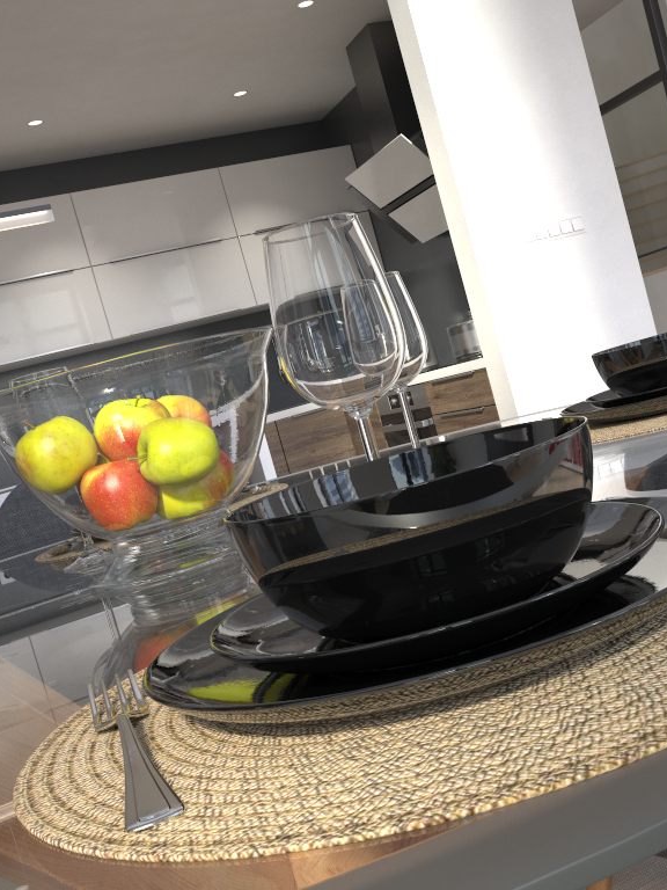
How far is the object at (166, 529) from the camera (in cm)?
144.9
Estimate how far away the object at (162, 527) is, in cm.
144.5
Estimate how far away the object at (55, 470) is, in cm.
115.7
